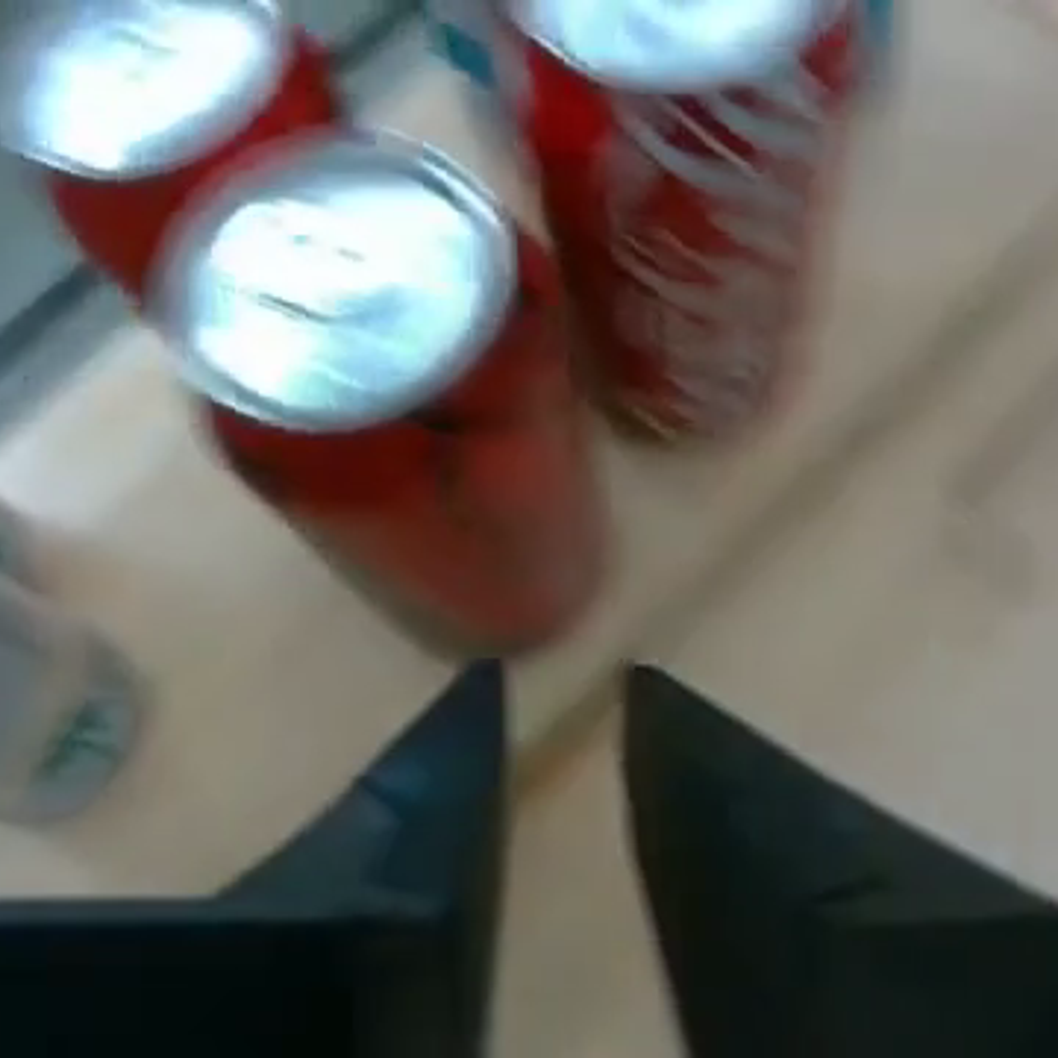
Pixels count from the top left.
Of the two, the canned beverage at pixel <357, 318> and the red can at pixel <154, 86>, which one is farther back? I think the red can.
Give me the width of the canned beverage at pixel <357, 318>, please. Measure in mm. It's about 59 millimeters across.
